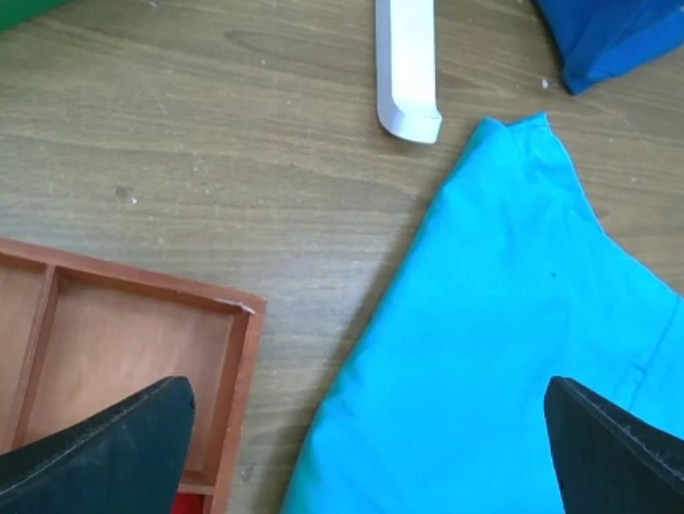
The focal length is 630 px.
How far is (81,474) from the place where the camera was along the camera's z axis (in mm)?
99

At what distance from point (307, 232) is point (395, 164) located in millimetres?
70

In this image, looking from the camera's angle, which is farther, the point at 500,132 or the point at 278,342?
the point at 500,132

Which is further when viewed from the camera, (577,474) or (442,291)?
(442,291)

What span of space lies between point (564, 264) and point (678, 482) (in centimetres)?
31.6

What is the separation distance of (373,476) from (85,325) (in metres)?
0.158

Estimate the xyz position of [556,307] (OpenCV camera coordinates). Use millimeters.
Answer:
(131, 31, 373)

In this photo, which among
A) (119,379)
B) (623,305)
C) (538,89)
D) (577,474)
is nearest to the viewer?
(577,474)

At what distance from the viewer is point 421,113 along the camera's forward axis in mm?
361

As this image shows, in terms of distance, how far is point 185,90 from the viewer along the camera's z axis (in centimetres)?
34.3

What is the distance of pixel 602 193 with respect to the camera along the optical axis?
1.417 ft

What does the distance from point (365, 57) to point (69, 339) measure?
226 millimetres

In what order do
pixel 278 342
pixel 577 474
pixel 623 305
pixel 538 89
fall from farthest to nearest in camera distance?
pixel 538 89, pixel 623 305, pixel 278 342, pixel 577 474

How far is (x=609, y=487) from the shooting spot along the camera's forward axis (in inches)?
3.98

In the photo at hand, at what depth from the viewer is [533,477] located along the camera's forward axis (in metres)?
0.349

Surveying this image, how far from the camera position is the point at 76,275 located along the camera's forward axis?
28.4 centimetres

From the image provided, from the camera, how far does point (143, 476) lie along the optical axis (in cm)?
12.2

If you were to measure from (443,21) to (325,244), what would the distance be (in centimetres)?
16.7

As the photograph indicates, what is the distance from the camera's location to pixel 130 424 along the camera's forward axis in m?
0.117

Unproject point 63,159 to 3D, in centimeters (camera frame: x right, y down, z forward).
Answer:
(-13.3, -4.6, 31.7)

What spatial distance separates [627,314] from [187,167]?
0.913 ft

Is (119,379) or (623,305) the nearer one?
(119,379)

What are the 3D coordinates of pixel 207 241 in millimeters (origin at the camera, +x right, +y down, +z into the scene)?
(-69, -7, 334)
